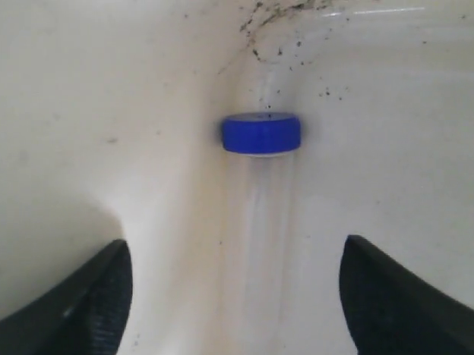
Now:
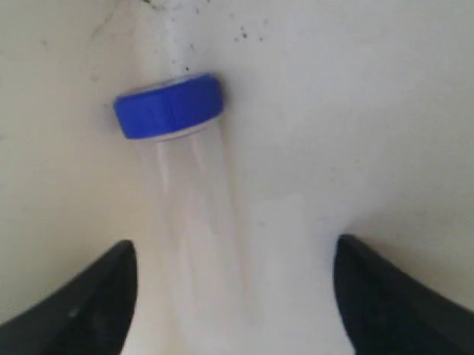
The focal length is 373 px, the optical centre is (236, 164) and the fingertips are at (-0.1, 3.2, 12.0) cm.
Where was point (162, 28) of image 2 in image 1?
[260, 75]
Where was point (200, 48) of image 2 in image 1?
[284, 94]
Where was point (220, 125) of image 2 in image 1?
[295, 156]
